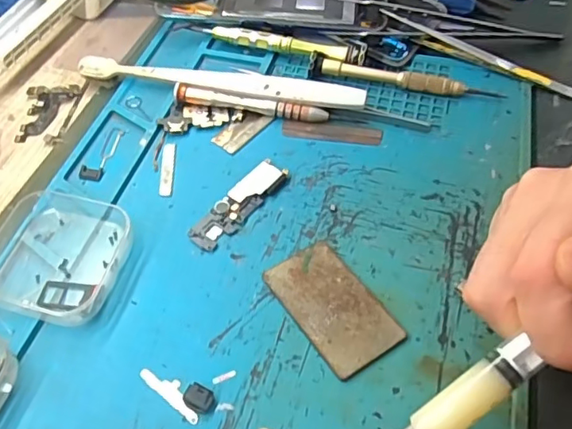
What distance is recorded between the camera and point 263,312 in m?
0.255

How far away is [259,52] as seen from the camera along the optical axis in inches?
14.24

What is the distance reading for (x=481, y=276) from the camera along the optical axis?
215mm

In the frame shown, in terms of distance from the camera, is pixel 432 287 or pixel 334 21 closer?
pixel 432 287

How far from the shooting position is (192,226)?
0.919ft

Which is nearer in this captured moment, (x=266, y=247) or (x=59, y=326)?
(x=59, y=326)

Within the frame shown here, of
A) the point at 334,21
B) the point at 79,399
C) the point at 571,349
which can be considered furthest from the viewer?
the point at 334,21

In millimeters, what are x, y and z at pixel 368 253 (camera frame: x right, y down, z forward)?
(39, 18, 274)

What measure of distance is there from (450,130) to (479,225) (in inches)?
2.63

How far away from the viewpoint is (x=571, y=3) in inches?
15.71

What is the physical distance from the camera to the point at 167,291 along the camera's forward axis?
0.260 m

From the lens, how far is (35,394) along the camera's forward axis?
22.6 cm

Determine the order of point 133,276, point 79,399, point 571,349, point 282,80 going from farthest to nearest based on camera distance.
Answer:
point 282,80 → point 133,276 → point 79,399 → point 571,349

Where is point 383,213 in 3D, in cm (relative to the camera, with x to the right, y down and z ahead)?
(4.9, -0.1, 28.9)

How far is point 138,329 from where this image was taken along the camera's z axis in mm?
247

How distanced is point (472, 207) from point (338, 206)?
6.7 centimetres

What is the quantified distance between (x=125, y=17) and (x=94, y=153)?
149 mm

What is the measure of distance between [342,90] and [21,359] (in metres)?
0.221

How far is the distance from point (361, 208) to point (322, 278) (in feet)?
0.160

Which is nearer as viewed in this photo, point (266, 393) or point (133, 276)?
point (266, 393)

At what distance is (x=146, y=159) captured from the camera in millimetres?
308

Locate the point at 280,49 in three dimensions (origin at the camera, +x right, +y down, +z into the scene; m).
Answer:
(-0.004, -0.110, 0.358)

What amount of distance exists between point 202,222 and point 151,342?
6.8 centimetres
